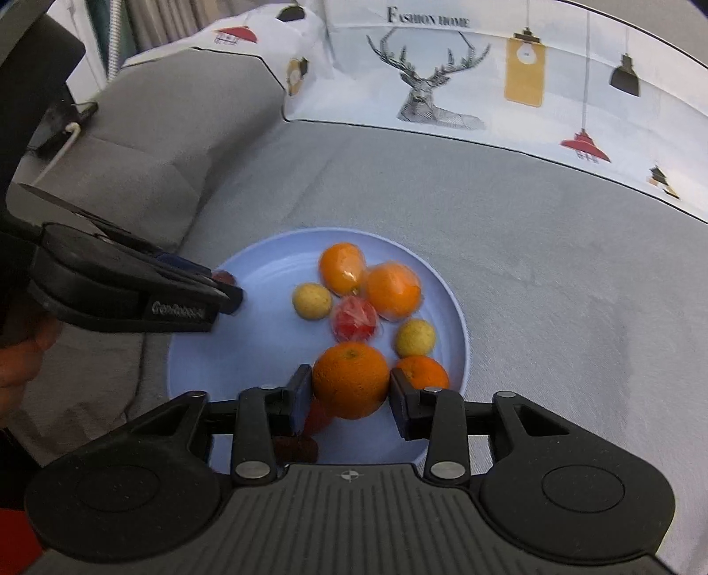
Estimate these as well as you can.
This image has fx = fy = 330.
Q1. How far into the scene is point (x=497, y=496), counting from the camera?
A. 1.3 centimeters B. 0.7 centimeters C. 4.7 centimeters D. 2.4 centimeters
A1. C

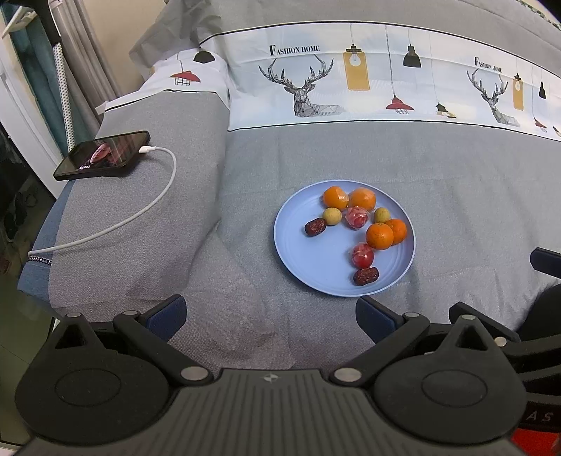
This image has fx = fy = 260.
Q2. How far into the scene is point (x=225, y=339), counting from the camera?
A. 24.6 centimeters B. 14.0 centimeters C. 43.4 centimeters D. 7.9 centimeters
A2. A

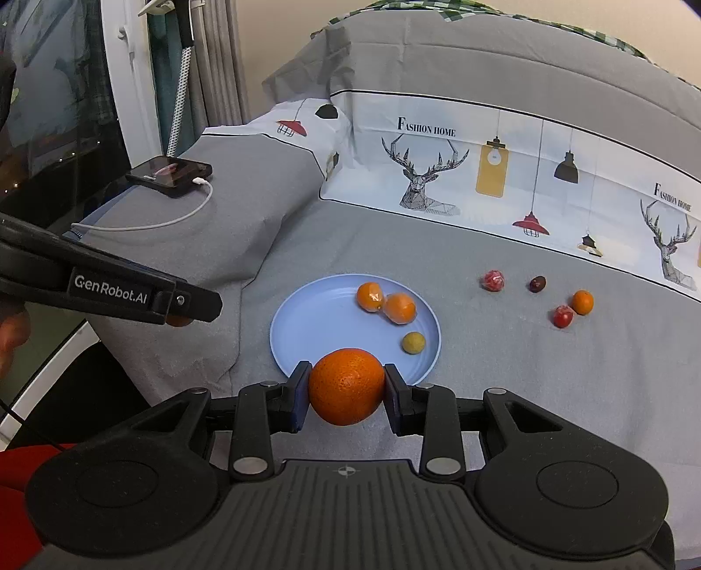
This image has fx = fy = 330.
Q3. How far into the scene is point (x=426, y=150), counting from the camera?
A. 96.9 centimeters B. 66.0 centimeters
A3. B

